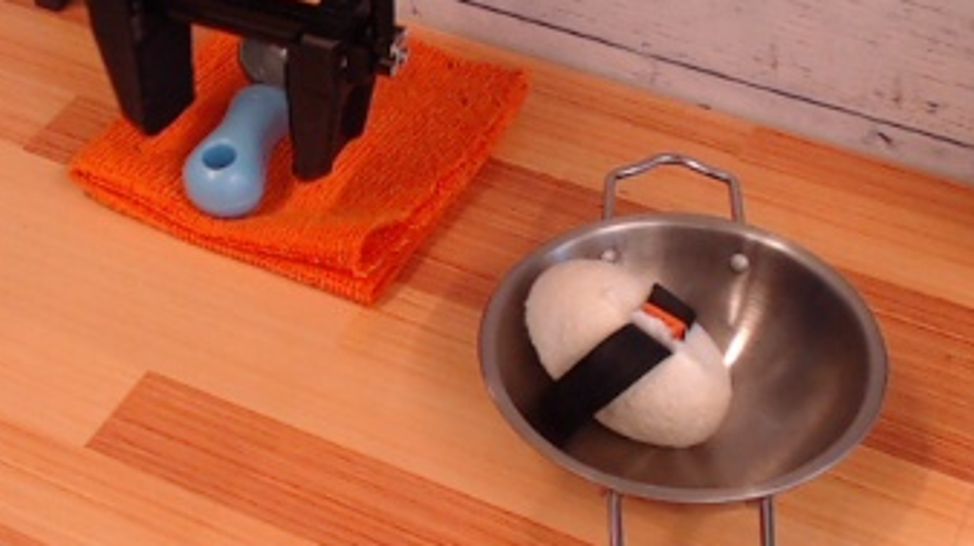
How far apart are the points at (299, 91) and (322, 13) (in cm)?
2.2
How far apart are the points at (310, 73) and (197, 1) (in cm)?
4.1
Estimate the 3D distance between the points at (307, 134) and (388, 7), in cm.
4.4
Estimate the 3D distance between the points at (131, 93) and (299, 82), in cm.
6.0
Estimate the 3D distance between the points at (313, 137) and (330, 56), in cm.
3.0
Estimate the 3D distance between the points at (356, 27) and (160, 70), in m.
0.074
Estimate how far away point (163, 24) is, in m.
0.504
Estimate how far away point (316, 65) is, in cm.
45.9
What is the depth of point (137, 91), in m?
0.498
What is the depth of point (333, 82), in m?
0.460
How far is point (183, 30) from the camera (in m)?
0.510
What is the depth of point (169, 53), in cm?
50.7
